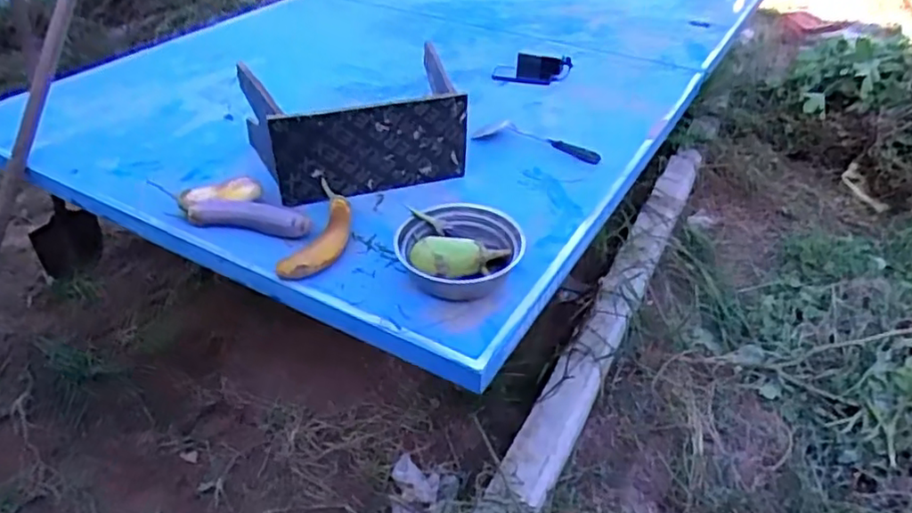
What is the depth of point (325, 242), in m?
1.19
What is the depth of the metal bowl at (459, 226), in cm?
115.0
